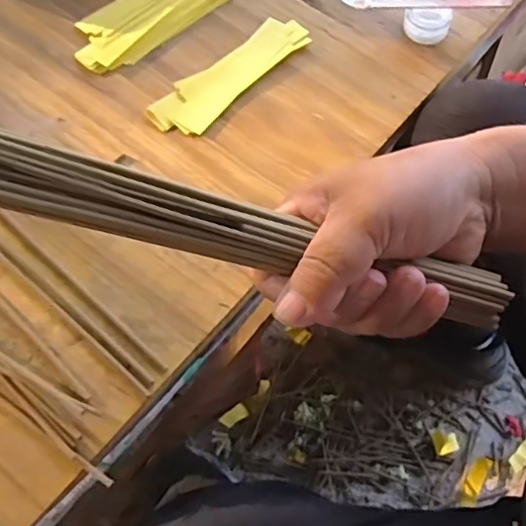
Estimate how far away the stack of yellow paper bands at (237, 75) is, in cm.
44.3
